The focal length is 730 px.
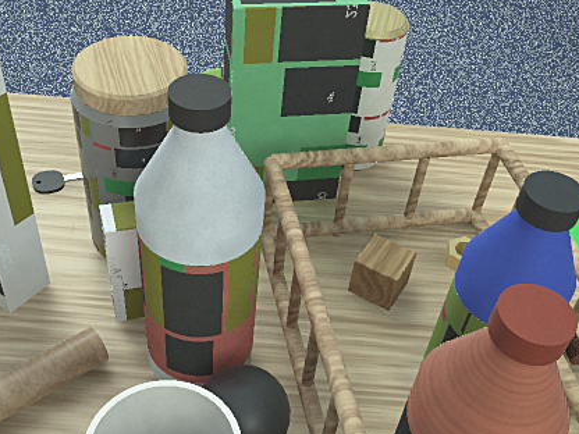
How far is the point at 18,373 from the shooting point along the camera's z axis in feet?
1.41

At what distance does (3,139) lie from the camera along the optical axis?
417 millimetres

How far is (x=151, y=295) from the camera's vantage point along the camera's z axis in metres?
0.41

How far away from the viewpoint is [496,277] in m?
0.37

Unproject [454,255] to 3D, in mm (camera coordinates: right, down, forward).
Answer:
(124, 29, 552)

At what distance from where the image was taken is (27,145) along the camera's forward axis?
0.62 meters

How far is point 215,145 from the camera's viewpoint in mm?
350

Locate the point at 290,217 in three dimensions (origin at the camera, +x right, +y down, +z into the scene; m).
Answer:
(0.000, 0.001, 0.464)

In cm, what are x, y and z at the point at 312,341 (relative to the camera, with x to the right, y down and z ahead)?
(1.3, 7.3, 42.4)

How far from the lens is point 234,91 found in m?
0.51

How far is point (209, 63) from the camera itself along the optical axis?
248.0 cm

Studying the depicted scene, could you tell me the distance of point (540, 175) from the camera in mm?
359
